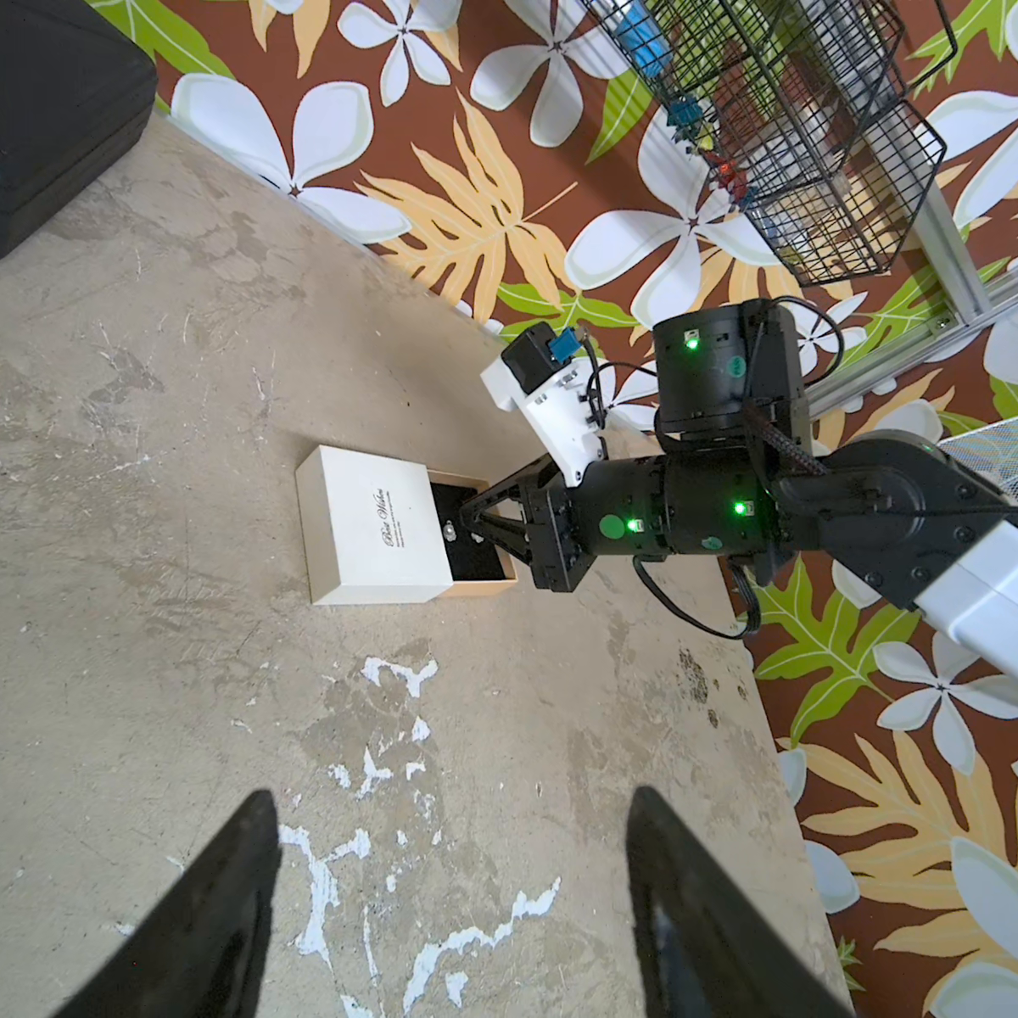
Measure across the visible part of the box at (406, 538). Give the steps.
True size ~ 9.6 cm
Endpoints: (398, 460), (414, 602)
Size in the image = sqrt((414 - 398)**2 + (602 - 460)**2) = 143 px
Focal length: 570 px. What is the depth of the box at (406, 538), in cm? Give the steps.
Depth = focal length * true size / size in the image = 570 * 9.6 / 143 = 38.3 cm
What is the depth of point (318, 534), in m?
0.36
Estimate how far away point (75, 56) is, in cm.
33.7
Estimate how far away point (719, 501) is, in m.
0.30
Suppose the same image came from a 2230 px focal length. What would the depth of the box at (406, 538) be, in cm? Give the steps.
Depth = focal length * true size / size in the image = 2230 * 9.6 / 143 = 149.7 cm
